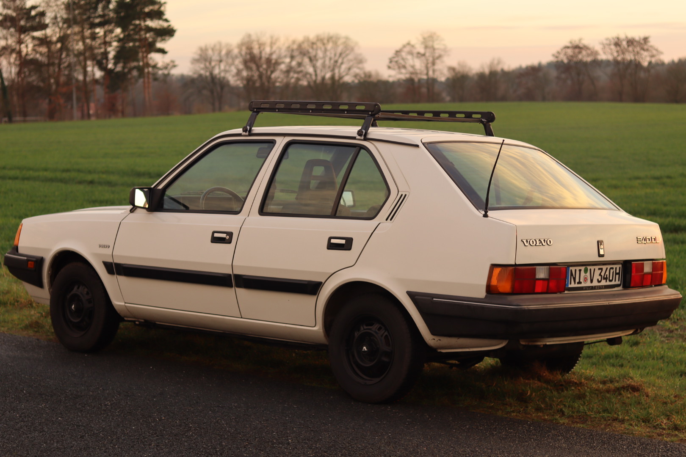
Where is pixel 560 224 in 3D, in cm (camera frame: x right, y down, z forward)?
(121, -2, 448)

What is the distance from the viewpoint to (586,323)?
4477mm

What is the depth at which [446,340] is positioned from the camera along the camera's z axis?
4.59 meters

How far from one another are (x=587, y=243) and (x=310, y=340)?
185 cm

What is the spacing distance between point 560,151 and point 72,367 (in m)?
31.6

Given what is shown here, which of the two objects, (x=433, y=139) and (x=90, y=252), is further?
(x=90, y=252)

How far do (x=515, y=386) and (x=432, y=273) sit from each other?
48.4 inches

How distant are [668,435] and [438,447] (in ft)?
4.21

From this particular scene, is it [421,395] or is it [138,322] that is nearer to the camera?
[421,395]

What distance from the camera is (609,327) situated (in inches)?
181

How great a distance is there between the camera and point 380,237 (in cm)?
478

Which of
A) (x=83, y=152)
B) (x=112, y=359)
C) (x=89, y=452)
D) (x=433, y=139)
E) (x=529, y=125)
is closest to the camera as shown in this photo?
(x=89, y=452)

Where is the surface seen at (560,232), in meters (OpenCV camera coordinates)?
(1.20, 0.02, 4.46)

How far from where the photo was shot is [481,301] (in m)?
4.35

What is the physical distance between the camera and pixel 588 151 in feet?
115

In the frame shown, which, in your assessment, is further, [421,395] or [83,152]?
[83,152]

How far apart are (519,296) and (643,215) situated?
13028mm

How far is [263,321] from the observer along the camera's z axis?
5363 millimetres

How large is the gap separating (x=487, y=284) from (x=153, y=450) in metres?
1.94

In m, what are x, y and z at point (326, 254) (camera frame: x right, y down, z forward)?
(-0.10, 0.16, 4.98)

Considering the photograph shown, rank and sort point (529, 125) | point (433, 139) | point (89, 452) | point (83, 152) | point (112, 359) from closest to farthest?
point (89, 452) < point (433, 139) < point (112, 359) < point (83, 152) < point (529, 125)

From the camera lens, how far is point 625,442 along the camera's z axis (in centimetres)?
422

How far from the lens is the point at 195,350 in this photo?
21.2 ft
